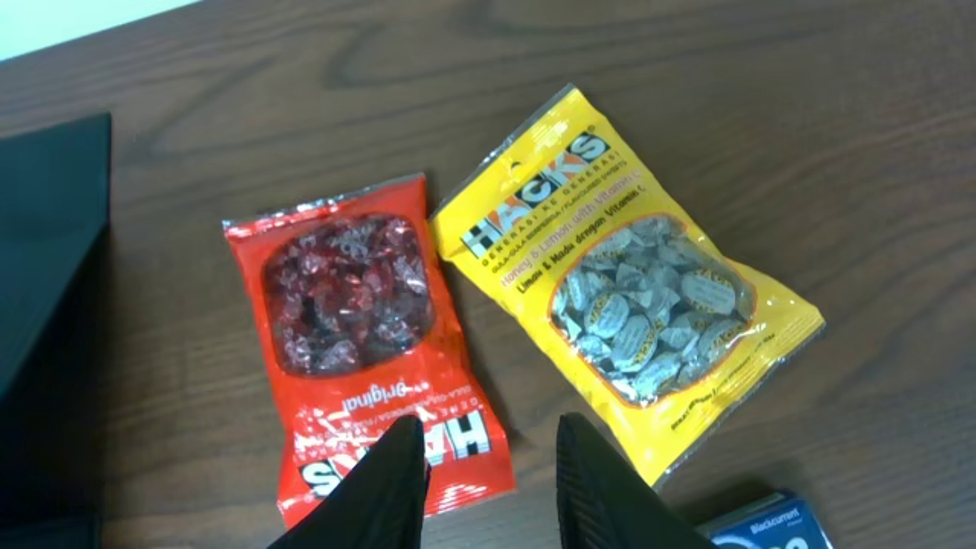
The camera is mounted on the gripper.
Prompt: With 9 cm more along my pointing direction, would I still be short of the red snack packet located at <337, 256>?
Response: Yes

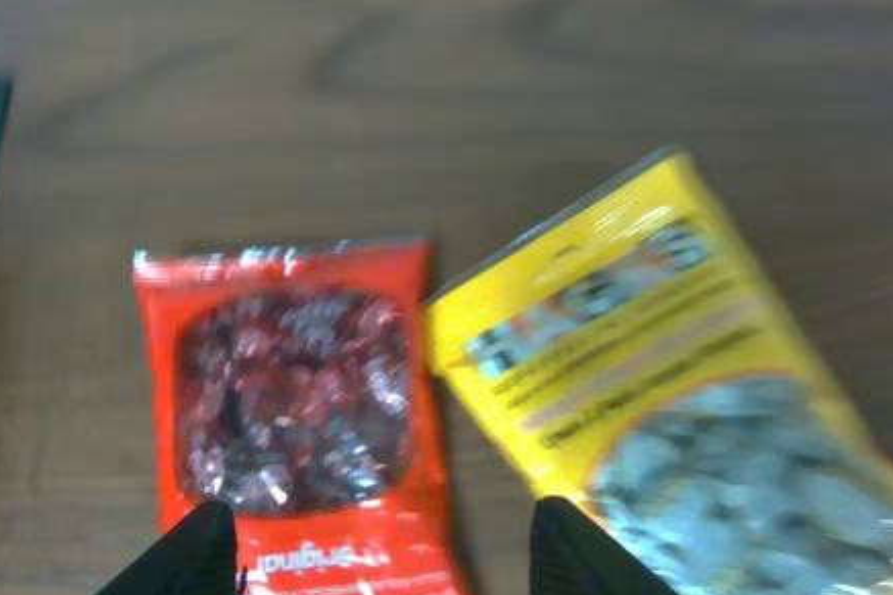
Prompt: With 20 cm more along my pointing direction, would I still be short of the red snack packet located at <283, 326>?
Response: No

